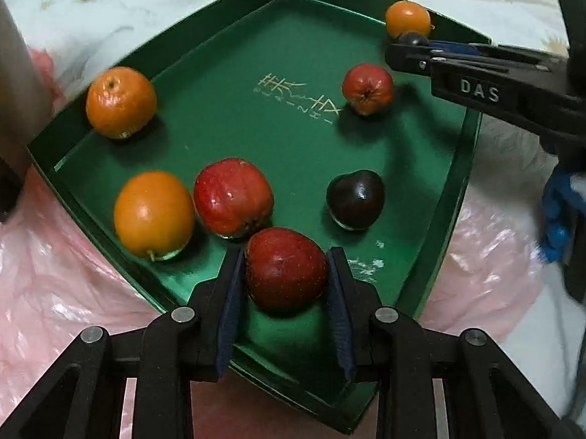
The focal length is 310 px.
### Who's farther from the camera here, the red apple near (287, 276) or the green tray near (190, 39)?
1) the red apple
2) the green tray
2

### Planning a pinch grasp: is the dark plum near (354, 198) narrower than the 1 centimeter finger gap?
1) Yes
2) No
2

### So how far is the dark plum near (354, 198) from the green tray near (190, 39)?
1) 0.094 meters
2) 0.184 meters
2

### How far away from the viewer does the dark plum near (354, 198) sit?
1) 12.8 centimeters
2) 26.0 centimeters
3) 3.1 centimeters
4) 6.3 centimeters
1

